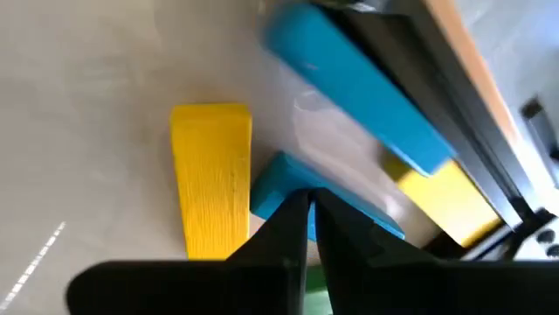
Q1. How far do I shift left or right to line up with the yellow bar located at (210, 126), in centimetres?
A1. 3.1 cm to the left.

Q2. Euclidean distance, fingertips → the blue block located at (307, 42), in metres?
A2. 0.059 m.

